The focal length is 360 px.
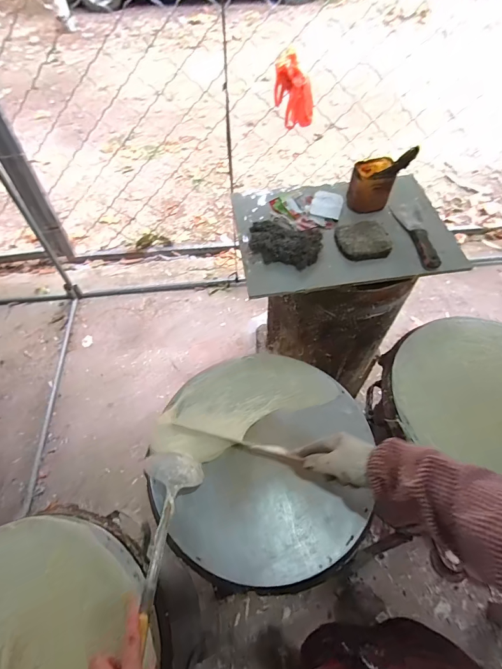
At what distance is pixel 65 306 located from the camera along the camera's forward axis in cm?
187.2

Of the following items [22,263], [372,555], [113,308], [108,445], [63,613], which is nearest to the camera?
[63,613]

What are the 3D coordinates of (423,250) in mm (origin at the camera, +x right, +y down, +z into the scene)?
(374, -181, 768)

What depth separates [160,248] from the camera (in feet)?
7.26

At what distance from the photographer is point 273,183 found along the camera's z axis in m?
2.62

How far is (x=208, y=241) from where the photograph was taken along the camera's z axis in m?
2.28

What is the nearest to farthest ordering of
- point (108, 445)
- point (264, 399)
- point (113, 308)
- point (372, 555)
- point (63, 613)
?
point (63, 613) → point (264, 399) → point (372, 555) → point (108, 445) → point (113, 308)

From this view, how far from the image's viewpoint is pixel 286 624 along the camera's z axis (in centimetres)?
112.9

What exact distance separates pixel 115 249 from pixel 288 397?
6.560 feet

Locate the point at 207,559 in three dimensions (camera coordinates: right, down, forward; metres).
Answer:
(-0.067, 0.349, 0.551)

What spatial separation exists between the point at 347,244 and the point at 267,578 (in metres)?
0.65

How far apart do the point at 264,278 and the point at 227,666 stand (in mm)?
1185

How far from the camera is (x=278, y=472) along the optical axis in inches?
23.63

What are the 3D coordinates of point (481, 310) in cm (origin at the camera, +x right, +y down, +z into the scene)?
(122.8, -12.7, 189.3)

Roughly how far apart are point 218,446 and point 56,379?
1.33 m

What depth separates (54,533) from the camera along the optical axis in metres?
0.54

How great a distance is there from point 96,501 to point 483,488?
1.34m

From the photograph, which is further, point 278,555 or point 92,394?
point 92,394

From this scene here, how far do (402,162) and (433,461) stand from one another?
0.63 m

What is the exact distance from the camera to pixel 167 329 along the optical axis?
1777 mm

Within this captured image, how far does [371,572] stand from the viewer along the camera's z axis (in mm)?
1242

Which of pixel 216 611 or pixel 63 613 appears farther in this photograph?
pixel 216 611

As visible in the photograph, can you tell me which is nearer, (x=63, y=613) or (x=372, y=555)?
(x=63, y=613)
